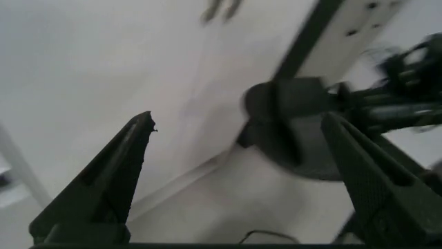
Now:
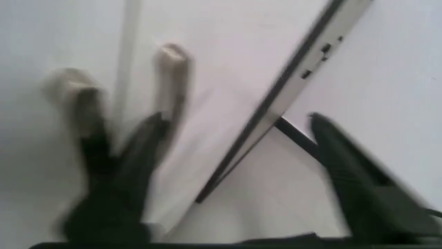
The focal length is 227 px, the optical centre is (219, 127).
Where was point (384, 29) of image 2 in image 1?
out of view
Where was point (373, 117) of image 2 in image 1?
out of view
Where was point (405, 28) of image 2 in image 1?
out of view
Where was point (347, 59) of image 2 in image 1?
[419, 15]
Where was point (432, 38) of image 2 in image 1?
out of view
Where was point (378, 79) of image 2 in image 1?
out of view
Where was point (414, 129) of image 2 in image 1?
out of view
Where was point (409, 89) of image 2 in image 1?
out of view
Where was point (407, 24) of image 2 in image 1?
out of view
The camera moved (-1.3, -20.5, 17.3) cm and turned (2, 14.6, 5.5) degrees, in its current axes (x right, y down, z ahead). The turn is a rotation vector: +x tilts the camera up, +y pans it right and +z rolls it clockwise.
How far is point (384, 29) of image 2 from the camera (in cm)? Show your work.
Match in image 1: out of view, so can't triangulate
Depth ≈ 82.4 cm
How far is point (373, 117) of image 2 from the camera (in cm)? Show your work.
Match in image 1: out of view, so can't triangulate
Depth ≈ 95.0 cm
